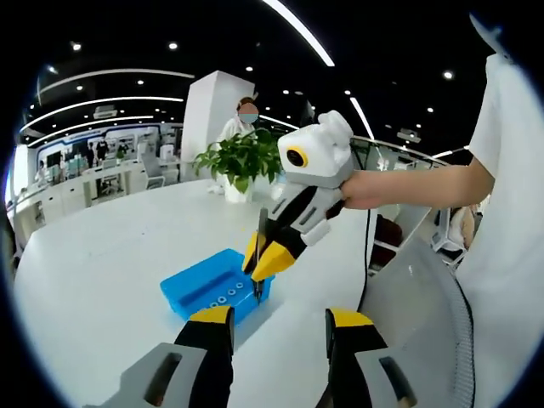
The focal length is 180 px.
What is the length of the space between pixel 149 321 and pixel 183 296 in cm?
8.4

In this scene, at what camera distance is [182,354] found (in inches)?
1.97

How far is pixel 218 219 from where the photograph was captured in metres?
0.600

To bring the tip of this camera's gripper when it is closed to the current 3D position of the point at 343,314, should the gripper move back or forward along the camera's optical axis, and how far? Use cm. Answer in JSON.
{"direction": "back", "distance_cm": 2.1}

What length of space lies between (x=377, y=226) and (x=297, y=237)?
1.002 metres

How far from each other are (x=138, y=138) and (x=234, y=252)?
17.046 ft

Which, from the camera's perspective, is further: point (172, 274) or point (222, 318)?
point (172, 274)

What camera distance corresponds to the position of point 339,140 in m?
0.172

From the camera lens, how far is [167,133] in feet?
12.248

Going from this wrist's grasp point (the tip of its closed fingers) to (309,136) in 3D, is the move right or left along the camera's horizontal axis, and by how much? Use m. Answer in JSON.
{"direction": "right", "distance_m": 0.024}

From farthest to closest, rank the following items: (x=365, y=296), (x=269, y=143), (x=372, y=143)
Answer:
(x=372, y=143)
(x=269, y=143)
(x=365, y=296)

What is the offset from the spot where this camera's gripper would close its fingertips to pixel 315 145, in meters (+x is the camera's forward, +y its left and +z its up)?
(0.052, -0.030, 0.134)

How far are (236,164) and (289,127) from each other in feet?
14.378

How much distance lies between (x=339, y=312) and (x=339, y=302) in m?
0.253

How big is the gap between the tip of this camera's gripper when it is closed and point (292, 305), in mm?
210

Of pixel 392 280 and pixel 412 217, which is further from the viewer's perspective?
pixel 412 217

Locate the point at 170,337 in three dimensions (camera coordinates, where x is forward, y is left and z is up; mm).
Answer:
(189, 169, -177)

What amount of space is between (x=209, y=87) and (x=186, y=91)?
146.5 centimetres

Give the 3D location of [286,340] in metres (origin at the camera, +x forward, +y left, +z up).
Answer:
(0.230, -0.007, -0.182)

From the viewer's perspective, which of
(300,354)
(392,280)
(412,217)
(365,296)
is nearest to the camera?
(300,354)

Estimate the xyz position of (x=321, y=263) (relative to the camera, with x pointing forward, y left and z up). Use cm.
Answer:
(43.4, -9.9, -10.8)

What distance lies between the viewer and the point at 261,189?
105.5 cm

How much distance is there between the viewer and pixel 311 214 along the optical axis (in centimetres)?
18.7

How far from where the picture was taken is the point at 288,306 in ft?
0.977

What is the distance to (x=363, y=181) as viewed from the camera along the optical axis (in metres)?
0.203

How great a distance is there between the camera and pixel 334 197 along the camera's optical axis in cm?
18.6

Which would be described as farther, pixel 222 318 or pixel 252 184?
pixel 252 184
